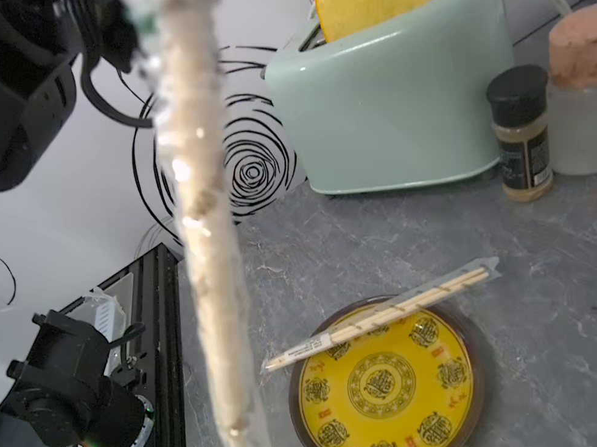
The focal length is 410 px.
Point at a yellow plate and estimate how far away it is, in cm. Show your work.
Location: (387, 396)
Edges: (302, 443), (480, 368)
Size in the image = √((480 − 302)² + (443 − 368)²) = 193 px
True size ≈ 14.1 cm
Depth = focal length × true size ÷ size in the image = 410 × 14.1 ÷ 193 = 30.0 cm
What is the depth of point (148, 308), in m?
0.570
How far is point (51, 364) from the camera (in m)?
0.339
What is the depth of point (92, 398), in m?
0.349
